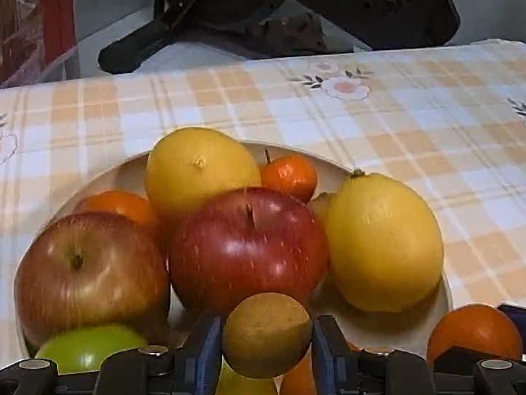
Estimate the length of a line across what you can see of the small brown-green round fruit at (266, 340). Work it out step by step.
True span ≈ 2.3 cm
Edge pixels: (266, 293), (266, 378)
Span in the image = 378 - 293 = 85 px
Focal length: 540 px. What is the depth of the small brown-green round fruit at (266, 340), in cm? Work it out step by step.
Distance from the camera = focal length × true span / span in the image = 540 × 2.3 / 85 = 14.6 cm
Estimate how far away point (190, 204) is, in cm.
24.6
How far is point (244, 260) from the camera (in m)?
0.207
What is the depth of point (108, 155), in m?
0.335
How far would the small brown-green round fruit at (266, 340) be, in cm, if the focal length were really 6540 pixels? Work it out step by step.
Distance from the camera = focal length × true span / span in the image = 6540 × 2.3 / 85 = 177.0 cm
